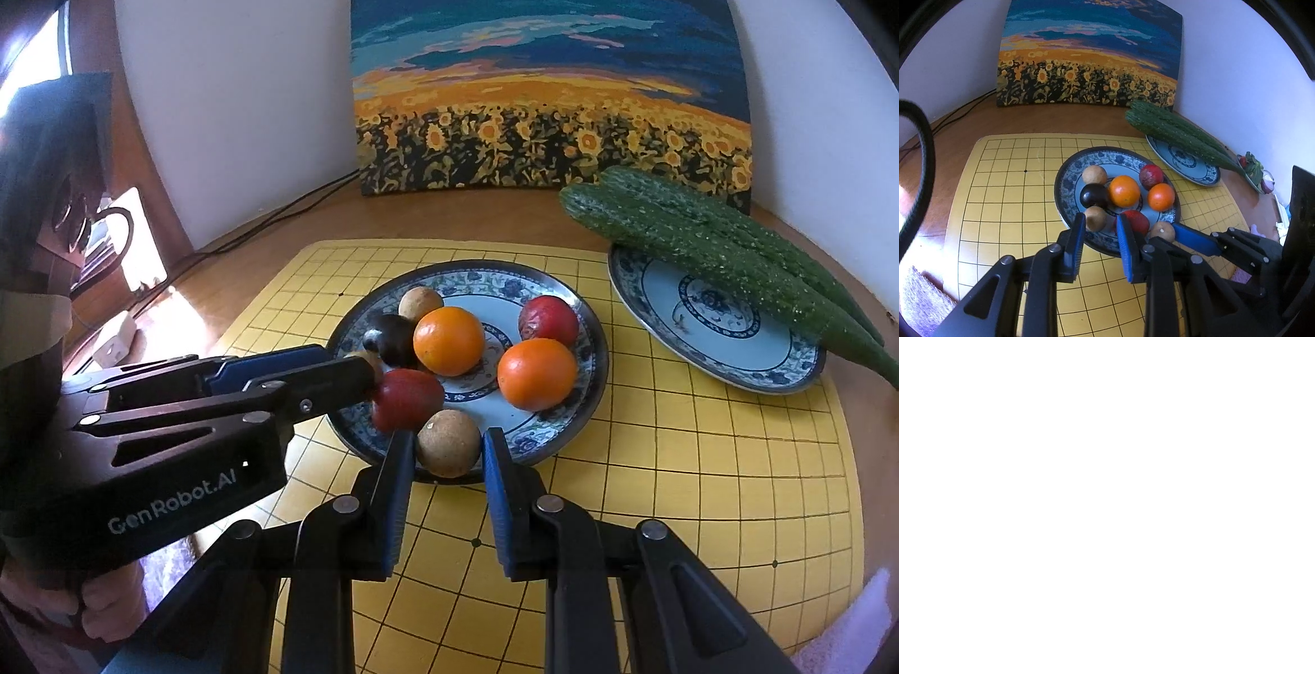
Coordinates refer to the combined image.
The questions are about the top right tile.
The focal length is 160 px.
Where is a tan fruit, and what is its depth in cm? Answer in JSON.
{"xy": [1095, 218], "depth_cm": 13.3}
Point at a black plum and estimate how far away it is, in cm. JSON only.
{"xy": [1093, 195], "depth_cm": 14.6}
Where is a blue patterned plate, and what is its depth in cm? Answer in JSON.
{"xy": [1070, 176], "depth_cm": 17.8}
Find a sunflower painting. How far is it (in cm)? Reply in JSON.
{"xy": [1089, 54], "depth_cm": 28.0}
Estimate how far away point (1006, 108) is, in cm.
27.4
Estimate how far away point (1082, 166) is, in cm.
19.5
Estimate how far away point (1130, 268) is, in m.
0.068
